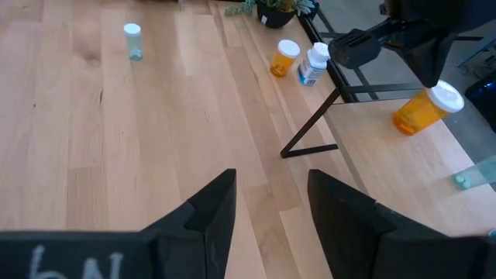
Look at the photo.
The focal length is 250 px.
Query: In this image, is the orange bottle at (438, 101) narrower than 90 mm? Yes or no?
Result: yes
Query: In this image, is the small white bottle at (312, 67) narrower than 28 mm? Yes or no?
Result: no
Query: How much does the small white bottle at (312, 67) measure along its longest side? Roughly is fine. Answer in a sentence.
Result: I'd put the small white bottle at (312, 67) at 93 mm.
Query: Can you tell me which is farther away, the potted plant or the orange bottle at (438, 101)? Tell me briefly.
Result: the potted plant
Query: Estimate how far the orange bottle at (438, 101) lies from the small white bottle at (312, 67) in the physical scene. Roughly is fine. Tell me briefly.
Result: Roughly 264 mm in a straight line.
